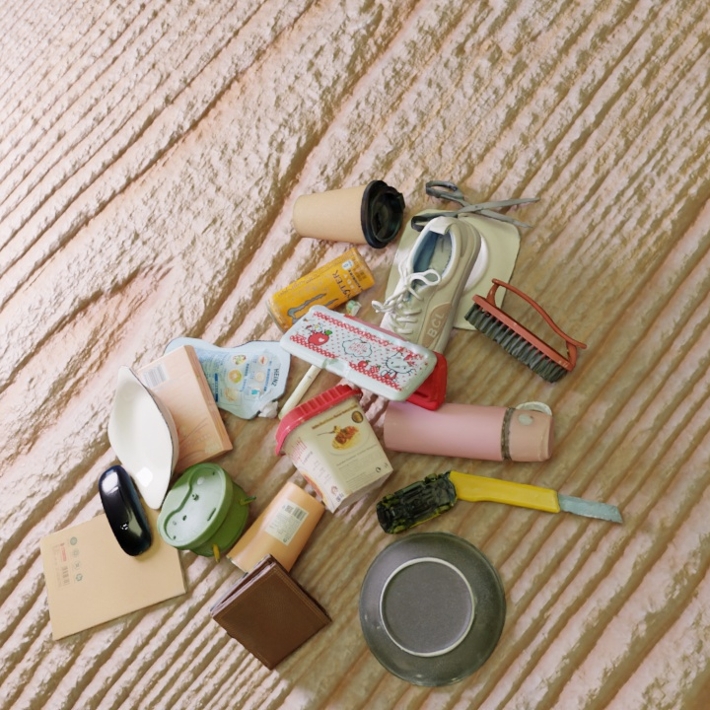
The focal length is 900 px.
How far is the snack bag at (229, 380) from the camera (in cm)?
125.6
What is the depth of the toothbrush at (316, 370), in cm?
122.5
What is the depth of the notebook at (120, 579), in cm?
123.8
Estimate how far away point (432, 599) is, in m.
1.05
